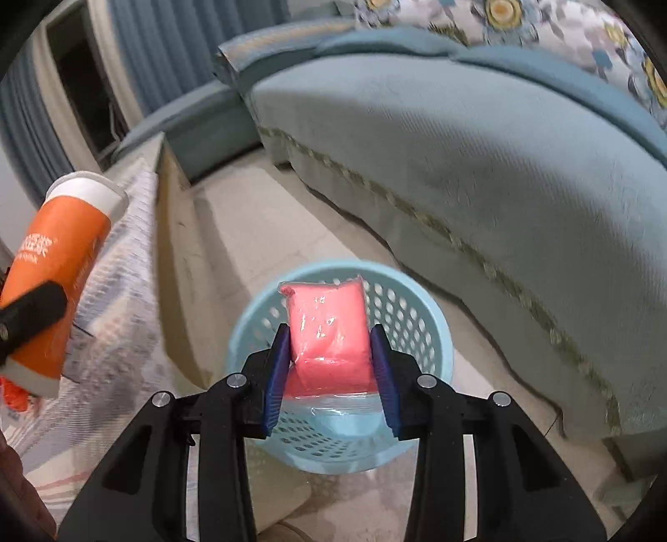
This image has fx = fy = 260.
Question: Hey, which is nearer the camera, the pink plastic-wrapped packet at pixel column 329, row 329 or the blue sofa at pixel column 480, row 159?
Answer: The pink plastic-wrapped packet.

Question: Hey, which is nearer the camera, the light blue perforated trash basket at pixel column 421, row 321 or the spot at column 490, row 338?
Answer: The light blue perforated trash basket at pixel column 421, row 321.

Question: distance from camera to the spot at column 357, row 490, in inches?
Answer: 14.0 inches.

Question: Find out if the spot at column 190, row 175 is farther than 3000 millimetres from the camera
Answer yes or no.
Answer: No.

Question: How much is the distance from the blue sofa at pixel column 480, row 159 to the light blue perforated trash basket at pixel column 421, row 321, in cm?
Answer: 23.3 centimetres.

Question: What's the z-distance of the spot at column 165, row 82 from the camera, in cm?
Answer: 133.8 centimetres.

